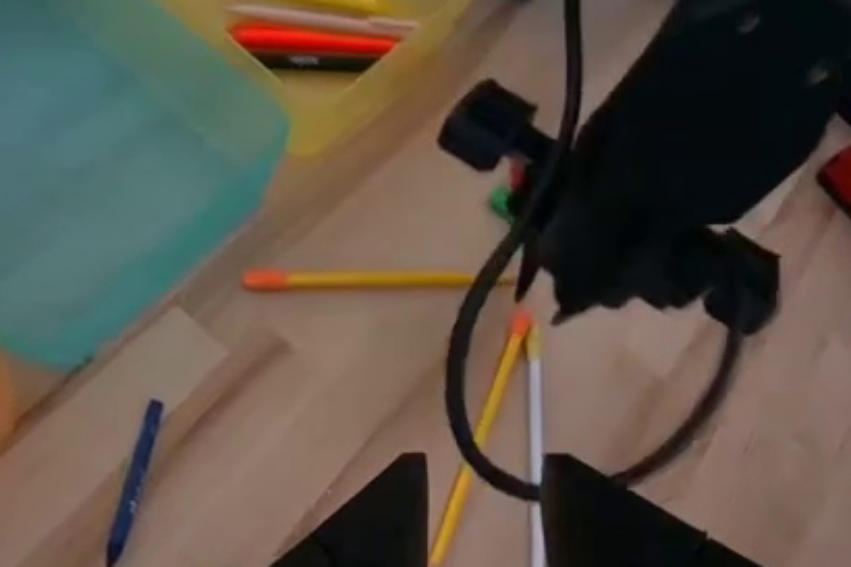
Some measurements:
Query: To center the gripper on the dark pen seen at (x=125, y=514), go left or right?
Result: Left.
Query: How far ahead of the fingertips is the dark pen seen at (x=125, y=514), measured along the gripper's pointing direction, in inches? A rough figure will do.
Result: 8 in.
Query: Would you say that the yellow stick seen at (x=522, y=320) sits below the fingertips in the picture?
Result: No.
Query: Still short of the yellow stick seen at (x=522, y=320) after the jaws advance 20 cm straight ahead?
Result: Yes.
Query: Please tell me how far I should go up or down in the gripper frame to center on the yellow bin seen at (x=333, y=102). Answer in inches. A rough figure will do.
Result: Up by 3 in.
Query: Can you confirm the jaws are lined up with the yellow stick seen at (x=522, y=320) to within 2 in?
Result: No.
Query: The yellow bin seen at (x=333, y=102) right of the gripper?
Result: No.
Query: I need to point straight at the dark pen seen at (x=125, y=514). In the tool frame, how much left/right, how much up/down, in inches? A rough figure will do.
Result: Left by 7 in, then down by 5 in.
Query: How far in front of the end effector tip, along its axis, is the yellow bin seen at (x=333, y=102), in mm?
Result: 361 mm.
